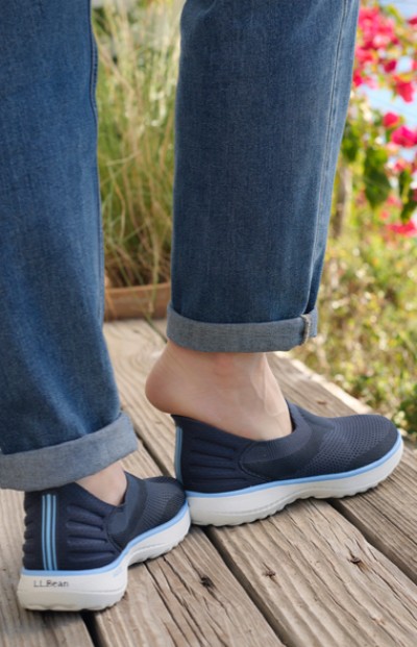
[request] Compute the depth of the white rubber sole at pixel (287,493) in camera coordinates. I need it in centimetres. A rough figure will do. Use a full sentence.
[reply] Looking through the camera, the white rubber sole at pixel (287,493) is about 148 centimetres away.
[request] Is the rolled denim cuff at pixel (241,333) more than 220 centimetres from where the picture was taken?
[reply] No
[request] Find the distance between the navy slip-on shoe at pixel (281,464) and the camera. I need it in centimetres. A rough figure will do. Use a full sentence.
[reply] The navy slip-on shoe at pixel (281,464) sits 146 centimetres from the camera.
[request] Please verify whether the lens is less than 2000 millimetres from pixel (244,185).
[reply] Yes
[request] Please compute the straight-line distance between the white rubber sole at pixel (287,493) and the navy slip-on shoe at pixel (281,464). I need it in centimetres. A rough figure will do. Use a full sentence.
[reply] The white rubber sole at pixel (287,493) and the navy slip-on shoe at pixel (281,464) are 4 centimetres apart.
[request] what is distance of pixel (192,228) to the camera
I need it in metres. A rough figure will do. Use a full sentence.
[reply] The estimated depth of pixel (192,228) from the camera is 1.37 metres.
